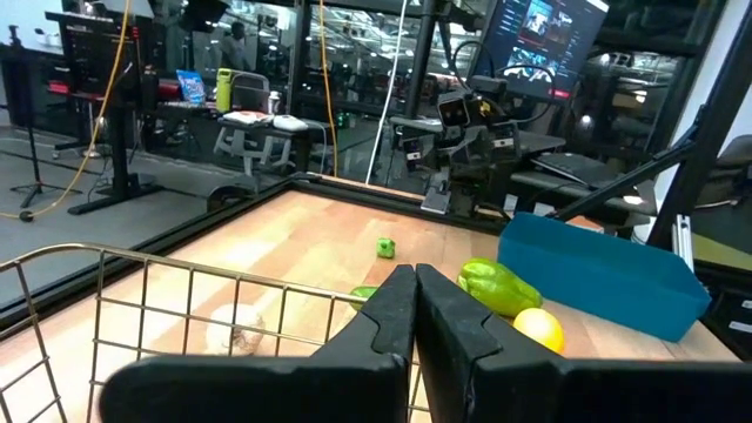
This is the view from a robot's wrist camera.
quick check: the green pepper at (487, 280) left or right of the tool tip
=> right
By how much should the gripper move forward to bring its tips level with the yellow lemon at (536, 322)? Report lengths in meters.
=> approximately 0.224 meters
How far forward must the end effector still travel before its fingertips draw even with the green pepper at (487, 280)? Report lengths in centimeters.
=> approximately 30.5 centimeters
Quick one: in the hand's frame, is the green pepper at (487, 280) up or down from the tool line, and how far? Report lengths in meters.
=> 0.172 meters down
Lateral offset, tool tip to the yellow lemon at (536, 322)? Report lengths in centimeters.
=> 14.6 centimeters right
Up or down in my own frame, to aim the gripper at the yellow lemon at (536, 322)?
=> down
